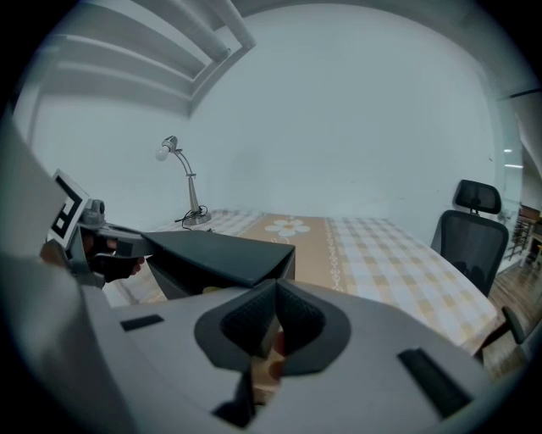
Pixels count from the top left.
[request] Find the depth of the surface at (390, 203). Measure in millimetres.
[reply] 514mm
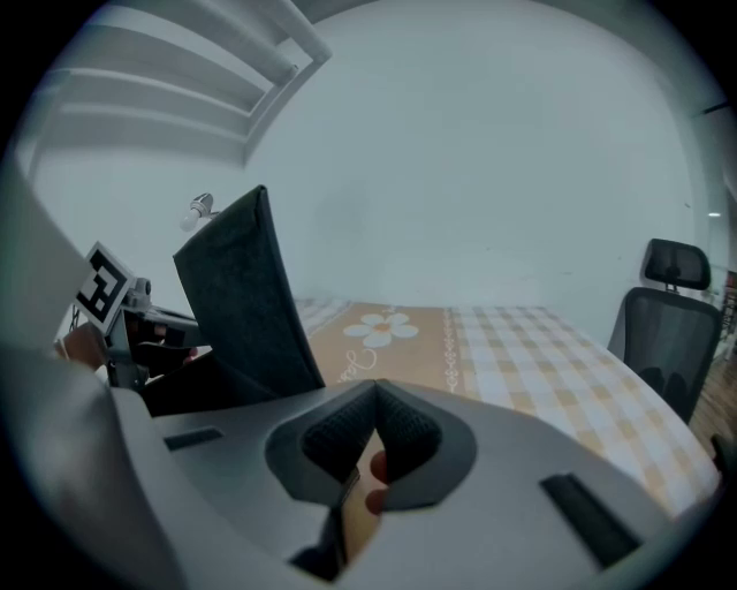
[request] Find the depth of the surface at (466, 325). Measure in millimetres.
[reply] 383mm
